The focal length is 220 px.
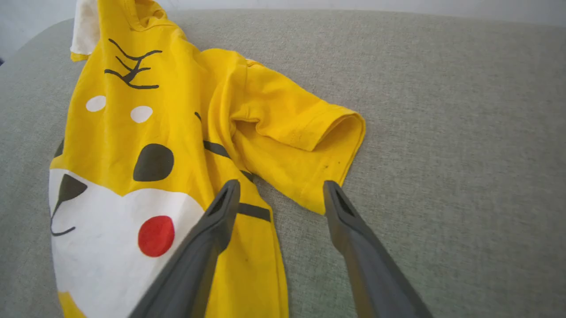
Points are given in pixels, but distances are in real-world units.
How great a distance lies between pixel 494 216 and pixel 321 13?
281 millimetres

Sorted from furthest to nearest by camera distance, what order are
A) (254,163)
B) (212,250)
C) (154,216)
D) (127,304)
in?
(254,163) > (154,216) > (127,304) > (212,250)

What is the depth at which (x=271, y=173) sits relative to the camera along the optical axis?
150 millimetres

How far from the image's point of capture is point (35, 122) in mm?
234

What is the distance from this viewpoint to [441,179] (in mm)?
141

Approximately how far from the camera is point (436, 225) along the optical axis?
129mm

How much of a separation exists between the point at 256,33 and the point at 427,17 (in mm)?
200

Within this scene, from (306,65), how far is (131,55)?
0.563 feet

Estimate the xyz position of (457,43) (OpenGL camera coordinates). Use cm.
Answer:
(17.8, 11.5, -21.1)

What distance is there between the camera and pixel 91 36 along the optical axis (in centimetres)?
24.0

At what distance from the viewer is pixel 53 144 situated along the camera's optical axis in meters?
0.21

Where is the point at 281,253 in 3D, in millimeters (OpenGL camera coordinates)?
(1, -59, -134)

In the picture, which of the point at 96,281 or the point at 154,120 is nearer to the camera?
the point at 96,281

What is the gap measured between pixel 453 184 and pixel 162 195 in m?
0.19

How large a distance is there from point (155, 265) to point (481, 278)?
17.8cm

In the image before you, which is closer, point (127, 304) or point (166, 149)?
point (127, 304)

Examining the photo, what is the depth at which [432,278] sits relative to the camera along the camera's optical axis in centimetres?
11.8

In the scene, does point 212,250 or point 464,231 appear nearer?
point 212,250

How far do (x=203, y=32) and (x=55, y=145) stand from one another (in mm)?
208

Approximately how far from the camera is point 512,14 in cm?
29.6

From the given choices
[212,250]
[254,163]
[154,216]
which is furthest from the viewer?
[254,163]

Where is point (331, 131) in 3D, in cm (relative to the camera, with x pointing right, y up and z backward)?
(3.7, 2.0, -16.1)

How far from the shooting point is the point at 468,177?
0.458 ft
